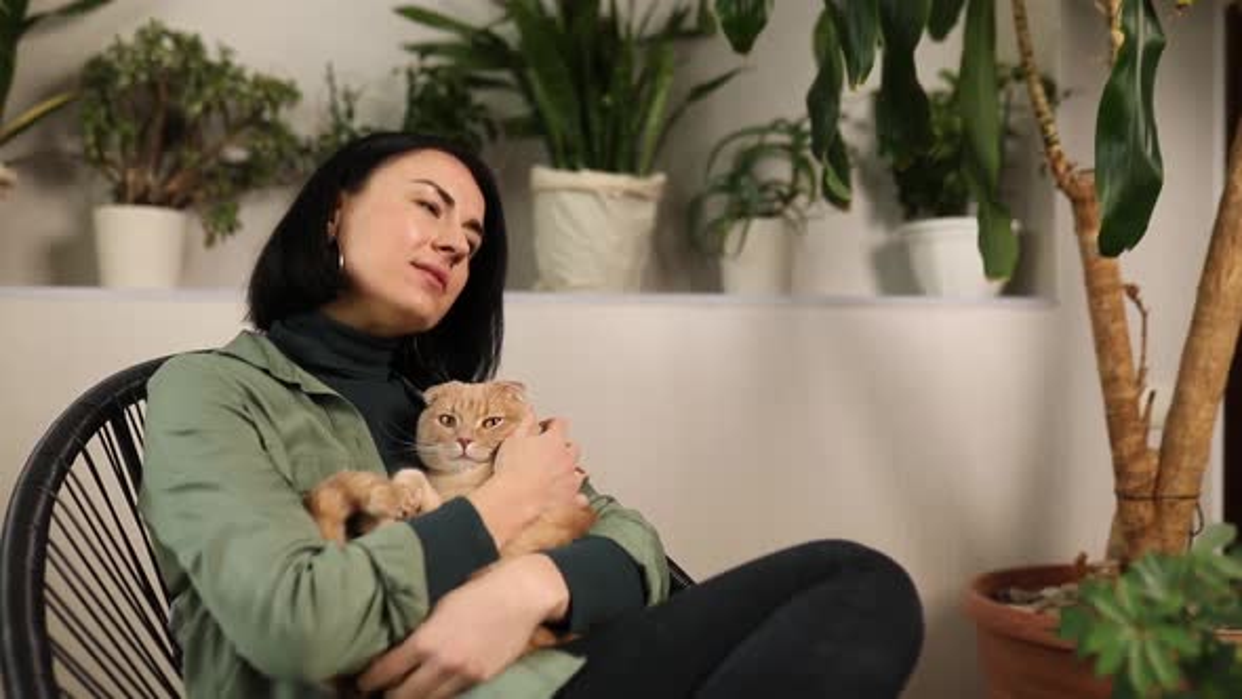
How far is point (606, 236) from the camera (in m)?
1.861
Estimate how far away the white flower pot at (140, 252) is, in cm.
169.5
